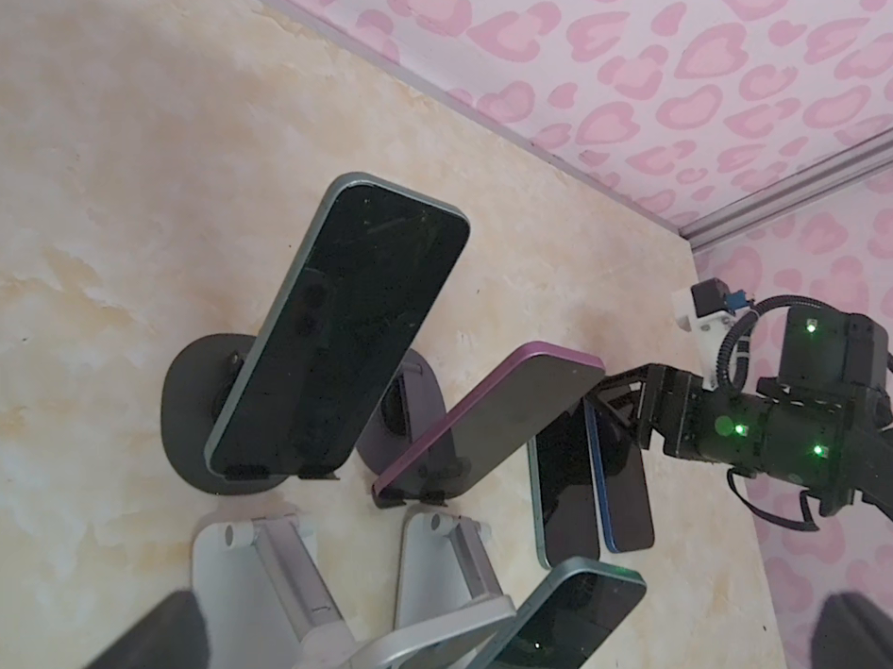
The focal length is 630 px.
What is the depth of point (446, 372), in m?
0.47
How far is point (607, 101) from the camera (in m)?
0.67
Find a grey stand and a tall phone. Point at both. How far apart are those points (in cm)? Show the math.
Grey stand: at (448, 576), depth: about 40.4 cm
Tall phone: at (385, 241), depth: about 26.5 cm
Gap in the image plane: about 19.5 cm
Depth gap = 40.4 - 26.5 = 13.9 cm
Straight-line distance = sqrt(gap in the image plane^2 + depth gap^2) = sqrt(19.5^2 + 13.9^2) = 23.9 cm
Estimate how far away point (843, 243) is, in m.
0.81
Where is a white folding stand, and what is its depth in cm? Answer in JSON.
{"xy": [260, 587], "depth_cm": 32.1}
